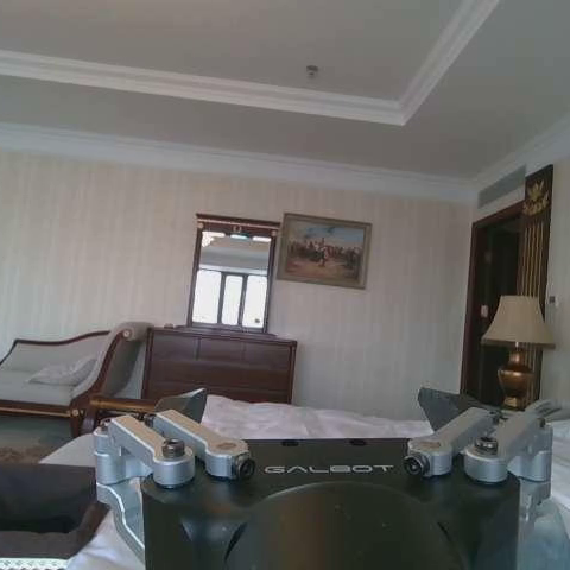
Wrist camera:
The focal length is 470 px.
[request] the framed painting at (323, 249) how wide
[feet]
[reply] 2.6
[request] Seen from the camera, which is farther off, the framed painting at (323, 249) or the lamp at (518, 323)?
[reply] framed painting
[request] What's the 3D distance the framed painting at (323, 249) to the dark wooden dresser at (248, 367), in feet?
[reply] 4.3
[request] How far are the daybed at (0, 388) and the lamp at (518, 323) from each other, in feet?
[reply] 11.4
